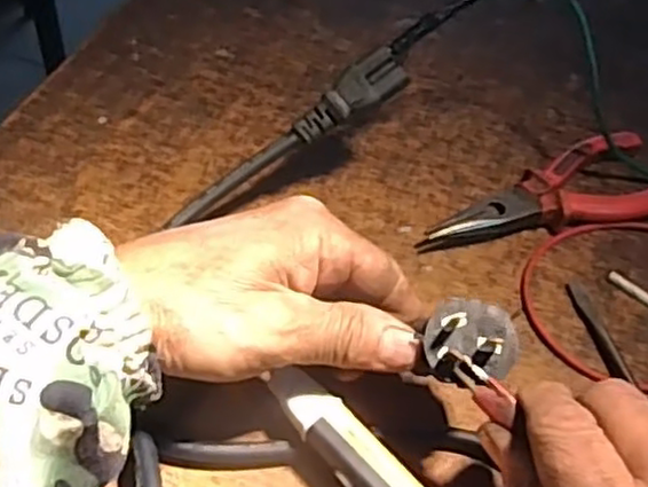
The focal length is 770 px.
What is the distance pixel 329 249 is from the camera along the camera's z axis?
296 mm

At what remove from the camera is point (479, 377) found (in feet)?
0.924

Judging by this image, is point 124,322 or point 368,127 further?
point 368,127

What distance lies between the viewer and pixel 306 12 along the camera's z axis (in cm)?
49.5

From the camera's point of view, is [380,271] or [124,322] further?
[380,271]

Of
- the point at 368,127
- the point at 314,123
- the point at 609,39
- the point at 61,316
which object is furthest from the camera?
the point at 609,39

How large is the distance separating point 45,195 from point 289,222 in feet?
0.542

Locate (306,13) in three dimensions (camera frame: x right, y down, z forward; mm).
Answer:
(-11, -147, 494)

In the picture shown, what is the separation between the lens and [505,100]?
0.464 m

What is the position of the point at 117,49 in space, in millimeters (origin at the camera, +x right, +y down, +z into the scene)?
(-122, -114, 461)

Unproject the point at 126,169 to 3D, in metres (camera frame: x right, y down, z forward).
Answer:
(-0.103, -0.039, 0.409)

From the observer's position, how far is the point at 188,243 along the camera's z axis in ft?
0.931

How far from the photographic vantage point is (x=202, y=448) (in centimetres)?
31.6

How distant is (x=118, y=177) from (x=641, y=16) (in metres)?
0.363

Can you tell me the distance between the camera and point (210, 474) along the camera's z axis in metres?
0.321

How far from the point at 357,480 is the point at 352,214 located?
0.488 ft

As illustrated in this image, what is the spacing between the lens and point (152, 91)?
0.445 metres

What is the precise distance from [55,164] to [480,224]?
0.222 metres

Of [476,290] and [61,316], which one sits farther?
[476,290]

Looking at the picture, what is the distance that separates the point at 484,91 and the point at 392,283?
203 millimetres

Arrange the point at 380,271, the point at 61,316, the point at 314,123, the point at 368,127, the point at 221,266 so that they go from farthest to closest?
the point at 368,127, the point at 314,123, the point at 380,271, the point at 221,266, the point at 61,316

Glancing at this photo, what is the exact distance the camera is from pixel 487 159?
433 mm

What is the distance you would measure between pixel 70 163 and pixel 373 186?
160 mm
